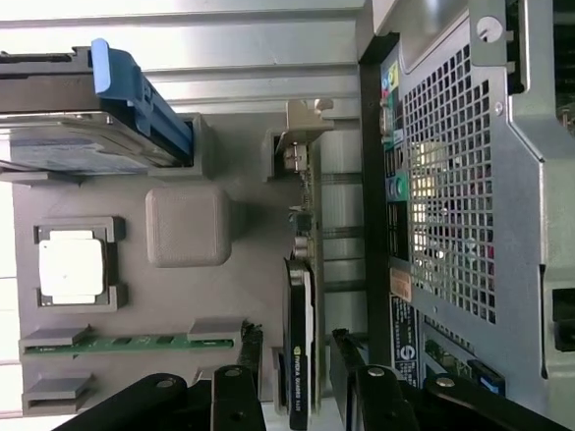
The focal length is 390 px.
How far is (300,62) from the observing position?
0.285 meters

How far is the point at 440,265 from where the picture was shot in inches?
7.55

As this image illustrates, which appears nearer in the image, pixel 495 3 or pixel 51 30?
pixel 495 3

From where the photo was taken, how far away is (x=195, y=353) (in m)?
0.273

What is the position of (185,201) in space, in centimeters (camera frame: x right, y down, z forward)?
(-3.6, -0.5, 13.6)

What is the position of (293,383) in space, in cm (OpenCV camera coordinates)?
(0.3, 9.0, 20.5)

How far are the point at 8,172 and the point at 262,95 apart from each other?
17.2 centimetres

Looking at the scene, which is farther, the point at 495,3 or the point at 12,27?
the point at 12,27

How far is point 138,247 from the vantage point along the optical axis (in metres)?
0.273

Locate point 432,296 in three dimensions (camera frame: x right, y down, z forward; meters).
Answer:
(0.076, 0.043, 0.201)

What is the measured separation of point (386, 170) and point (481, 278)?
0.126 meters

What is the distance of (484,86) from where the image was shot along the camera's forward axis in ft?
0.486

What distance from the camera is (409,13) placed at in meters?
0.216

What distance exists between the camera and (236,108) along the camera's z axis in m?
0.284

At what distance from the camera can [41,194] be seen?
0.881 feet

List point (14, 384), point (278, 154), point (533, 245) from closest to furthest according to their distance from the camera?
point (533, 245) → point (278, 154) → point (14, 384)

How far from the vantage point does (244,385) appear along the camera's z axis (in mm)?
96

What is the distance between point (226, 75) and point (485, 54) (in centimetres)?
19.4

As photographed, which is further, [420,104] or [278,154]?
[278,154]

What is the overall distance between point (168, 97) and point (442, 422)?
264 mm

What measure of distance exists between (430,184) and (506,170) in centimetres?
6.6

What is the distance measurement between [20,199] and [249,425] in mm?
269

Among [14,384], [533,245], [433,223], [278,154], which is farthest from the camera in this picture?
[14,384]
